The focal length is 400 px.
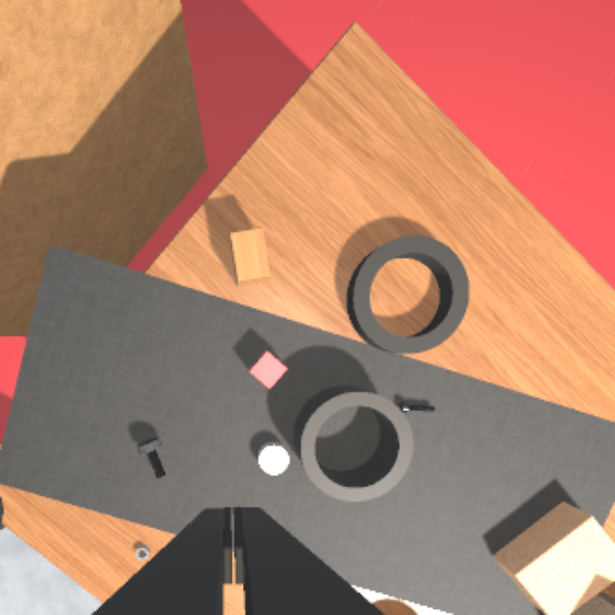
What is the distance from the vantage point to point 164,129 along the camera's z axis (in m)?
0.809

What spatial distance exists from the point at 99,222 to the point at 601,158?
1.335 metres

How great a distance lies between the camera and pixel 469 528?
416mm

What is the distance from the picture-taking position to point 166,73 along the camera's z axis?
0.703 meters

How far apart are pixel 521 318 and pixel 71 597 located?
2.478ft

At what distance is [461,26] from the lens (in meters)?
1.321

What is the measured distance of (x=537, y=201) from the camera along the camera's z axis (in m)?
1.328

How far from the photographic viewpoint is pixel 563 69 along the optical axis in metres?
1.365

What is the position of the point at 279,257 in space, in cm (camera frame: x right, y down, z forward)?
(-3.5, -4.1, 40.3)

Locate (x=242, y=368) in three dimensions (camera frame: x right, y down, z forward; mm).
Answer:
(-70, 65, 386)

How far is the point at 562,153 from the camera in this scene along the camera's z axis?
1.350 m

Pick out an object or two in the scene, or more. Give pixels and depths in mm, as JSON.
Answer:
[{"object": "cube", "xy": [266, 368], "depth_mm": 364}, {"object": "bolt", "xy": [153, 456], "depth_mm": 345}, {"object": "block", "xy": [249, 257], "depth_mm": 354}, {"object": "cap", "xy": [274, 457], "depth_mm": 369}]

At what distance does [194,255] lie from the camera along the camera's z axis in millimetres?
387

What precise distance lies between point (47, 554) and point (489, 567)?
1.544ft
